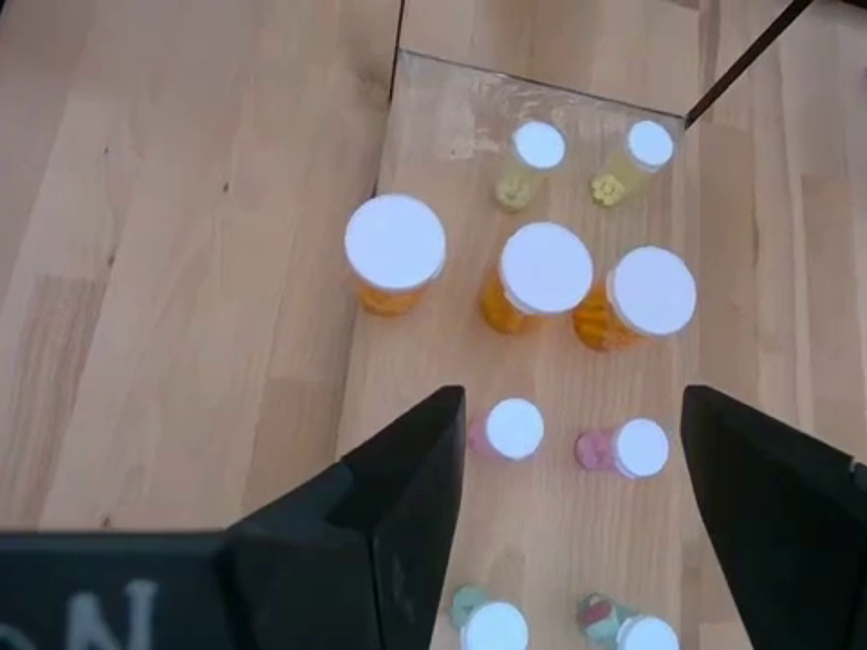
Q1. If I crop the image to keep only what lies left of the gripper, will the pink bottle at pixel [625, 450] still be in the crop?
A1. no

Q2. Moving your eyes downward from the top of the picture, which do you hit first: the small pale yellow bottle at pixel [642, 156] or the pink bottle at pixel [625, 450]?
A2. the small pale yellow bottle

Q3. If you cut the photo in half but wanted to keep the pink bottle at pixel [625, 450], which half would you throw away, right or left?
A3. left

